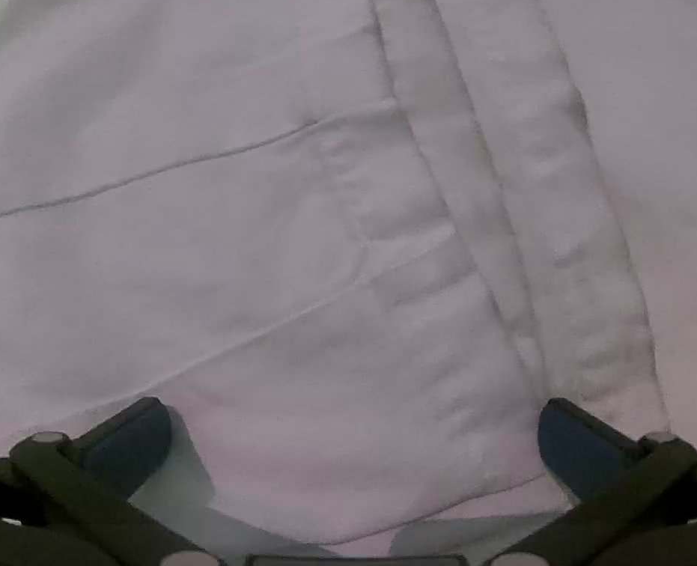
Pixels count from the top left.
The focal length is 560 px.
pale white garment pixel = 221,117
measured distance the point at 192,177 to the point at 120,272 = 3 cm.
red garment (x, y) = No red garment in this image.
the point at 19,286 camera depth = 14 cm.
